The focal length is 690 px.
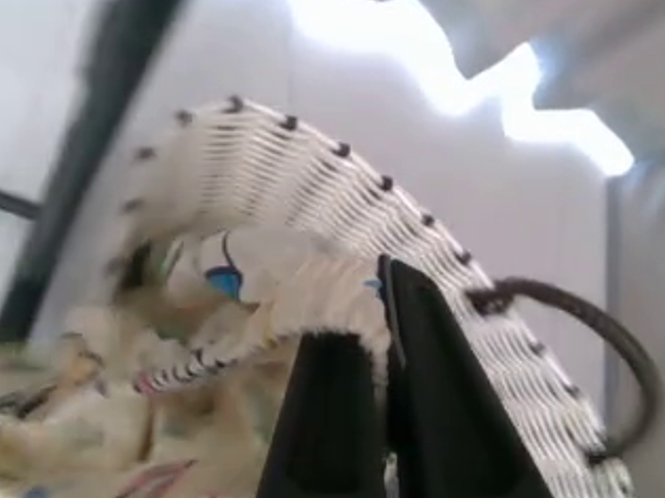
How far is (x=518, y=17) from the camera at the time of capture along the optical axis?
3.247 feet

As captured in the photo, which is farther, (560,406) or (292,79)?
(292,79)

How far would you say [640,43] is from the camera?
3.207 feet

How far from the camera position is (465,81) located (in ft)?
3.584

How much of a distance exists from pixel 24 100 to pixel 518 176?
0.731 m

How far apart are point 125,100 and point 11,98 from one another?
501mm

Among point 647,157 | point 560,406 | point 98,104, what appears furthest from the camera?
point 647,157

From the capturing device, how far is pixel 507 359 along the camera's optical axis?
1.524ft

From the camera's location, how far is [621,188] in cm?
121.3

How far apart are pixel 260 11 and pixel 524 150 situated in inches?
18.93

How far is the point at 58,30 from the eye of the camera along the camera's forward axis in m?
0.785

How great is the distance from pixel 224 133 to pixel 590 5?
0.721 metres

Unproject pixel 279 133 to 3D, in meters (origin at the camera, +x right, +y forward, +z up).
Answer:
(-0.032, 0.415, 0.068)

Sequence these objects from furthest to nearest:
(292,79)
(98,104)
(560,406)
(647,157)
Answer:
(647,157)
(292,79)
(560,406)
(98,104)

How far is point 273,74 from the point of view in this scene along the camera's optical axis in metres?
0.919

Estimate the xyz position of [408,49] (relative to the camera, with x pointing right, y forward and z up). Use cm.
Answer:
(11.2, 104.3, 29.5)

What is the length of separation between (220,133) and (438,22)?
72.7 cm

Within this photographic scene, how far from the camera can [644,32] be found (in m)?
0.962

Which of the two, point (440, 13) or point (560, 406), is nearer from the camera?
point (560, 406)

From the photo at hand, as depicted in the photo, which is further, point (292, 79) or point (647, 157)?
point (647, 157)

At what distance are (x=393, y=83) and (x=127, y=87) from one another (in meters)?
0.746

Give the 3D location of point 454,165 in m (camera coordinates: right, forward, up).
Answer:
(0.184, 1.050, 0.124)

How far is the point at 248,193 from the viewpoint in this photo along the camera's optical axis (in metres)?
0.471
